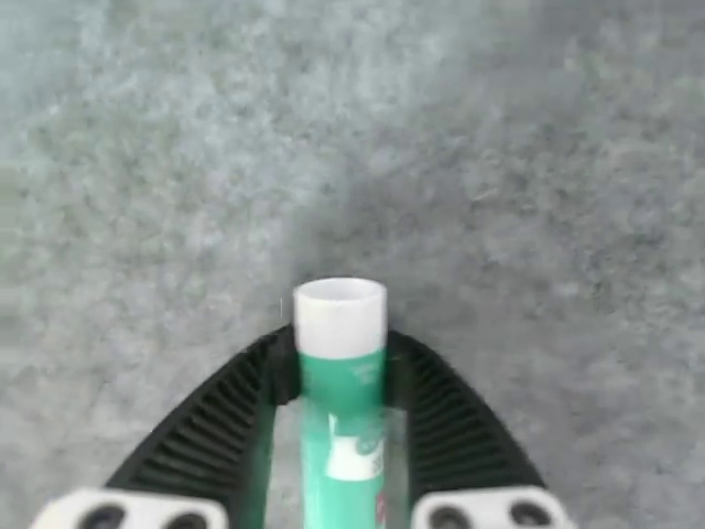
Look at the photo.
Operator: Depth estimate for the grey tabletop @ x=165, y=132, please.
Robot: 114 mm
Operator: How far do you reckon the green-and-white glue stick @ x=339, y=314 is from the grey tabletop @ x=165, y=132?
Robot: 58 mm
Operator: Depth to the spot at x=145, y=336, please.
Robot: 124 mm
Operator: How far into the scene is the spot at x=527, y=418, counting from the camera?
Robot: 129 mm
